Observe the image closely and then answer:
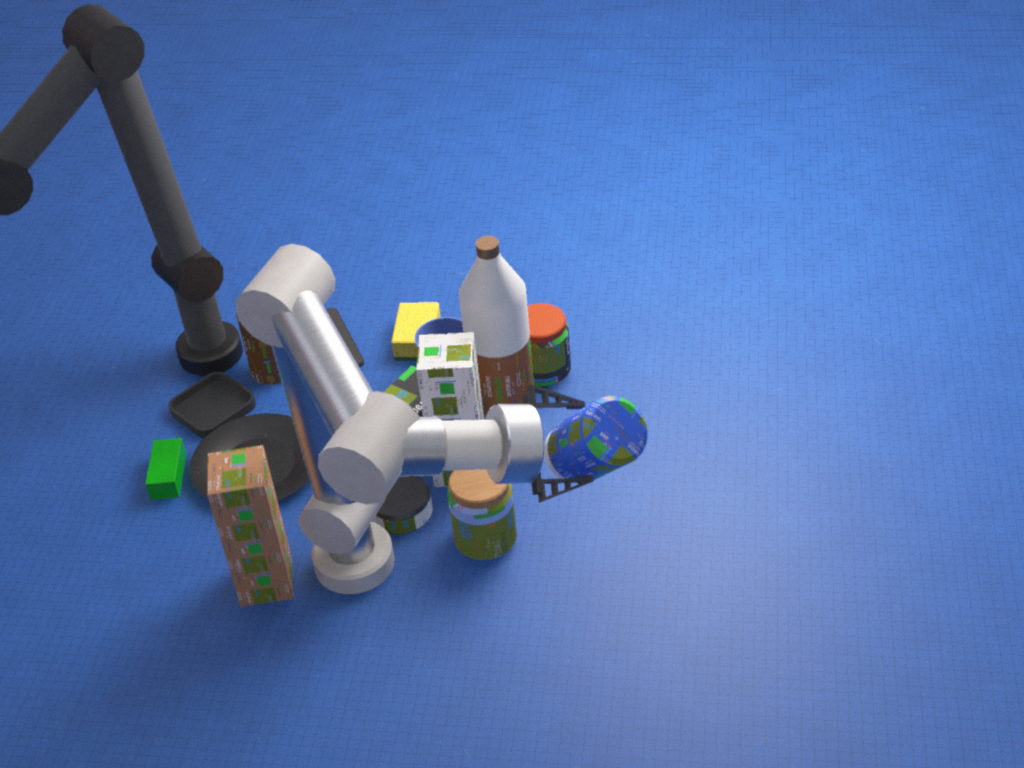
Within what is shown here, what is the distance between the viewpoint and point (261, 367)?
7.246 ft

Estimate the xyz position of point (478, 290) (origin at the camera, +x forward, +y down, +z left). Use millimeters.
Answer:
(1954, -120, 43)

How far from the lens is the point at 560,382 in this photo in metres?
2.19

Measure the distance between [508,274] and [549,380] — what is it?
26.4 cm

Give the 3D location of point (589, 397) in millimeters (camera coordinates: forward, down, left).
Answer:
(2167, 19, -110)

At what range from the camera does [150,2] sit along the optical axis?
3.15 metres

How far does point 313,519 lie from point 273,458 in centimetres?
28.0

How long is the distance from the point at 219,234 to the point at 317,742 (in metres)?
1.04

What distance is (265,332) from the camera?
1.66m

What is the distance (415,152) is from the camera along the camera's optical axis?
2666mm

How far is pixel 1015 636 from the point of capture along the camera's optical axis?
1.80m

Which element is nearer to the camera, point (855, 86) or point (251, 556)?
point (251, 556)

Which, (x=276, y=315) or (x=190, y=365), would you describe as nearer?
(x=276, y=315)

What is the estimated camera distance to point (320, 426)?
176.1 cm

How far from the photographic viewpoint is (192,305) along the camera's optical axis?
2.19 meters

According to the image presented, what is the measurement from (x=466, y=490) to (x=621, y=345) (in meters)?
0.45

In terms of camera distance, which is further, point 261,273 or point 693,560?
point 693,560

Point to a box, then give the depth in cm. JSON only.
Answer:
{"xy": [250, 525], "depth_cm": 183.1}

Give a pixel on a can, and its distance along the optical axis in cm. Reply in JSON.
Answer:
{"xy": [405, 506], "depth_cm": 198.6}
